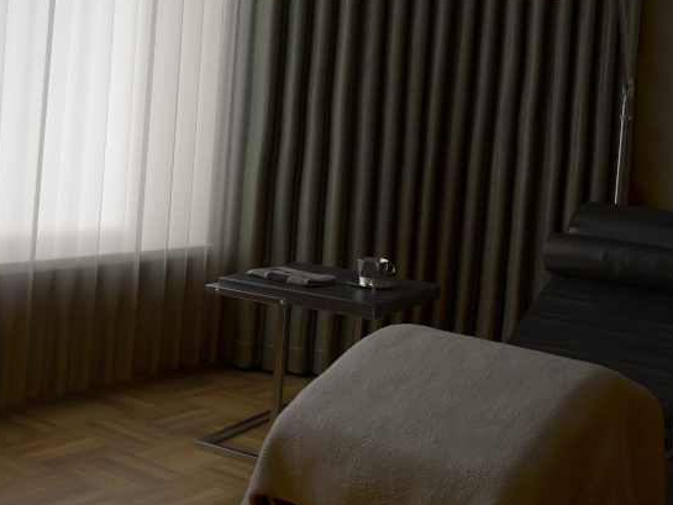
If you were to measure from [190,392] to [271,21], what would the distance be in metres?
1.40

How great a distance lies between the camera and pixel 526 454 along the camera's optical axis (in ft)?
7.49

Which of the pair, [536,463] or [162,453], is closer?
[536,463]

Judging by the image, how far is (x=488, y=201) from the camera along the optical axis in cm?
442

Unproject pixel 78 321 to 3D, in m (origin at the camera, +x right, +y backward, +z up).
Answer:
(-0.87, -3.68, -0.23)

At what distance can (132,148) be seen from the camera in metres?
3.74

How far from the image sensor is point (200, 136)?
4.04 meters

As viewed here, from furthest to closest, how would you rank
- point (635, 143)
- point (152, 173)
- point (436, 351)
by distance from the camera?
point (635, 143) → point (152, 173) → point (436, 351)

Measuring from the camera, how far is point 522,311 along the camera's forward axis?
4.49 metres

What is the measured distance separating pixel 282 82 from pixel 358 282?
1117 millimetres

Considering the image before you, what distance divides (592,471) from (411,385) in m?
0.42

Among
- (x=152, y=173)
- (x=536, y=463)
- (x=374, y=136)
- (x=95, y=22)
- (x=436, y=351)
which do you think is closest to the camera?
(x=536, y=463)

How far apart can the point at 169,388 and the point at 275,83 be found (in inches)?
47.3

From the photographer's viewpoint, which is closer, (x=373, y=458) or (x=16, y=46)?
(x=373, y=458)

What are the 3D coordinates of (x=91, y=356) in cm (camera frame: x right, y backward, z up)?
(-84, -378, -36)

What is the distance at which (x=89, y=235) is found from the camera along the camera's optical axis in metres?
3.64

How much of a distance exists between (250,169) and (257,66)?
40cm

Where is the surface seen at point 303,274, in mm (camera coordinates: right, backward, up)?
(-103, -3353, -66)

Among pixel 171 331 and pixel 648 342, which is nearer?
pixel 648 342

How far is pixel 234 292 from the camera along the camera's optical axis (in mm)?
3248

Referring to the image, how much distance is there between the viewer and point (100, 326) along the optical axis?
378cm

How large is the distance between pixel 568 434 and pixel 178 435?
1.47 metres

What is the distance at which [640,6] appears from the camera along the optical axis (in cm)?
433
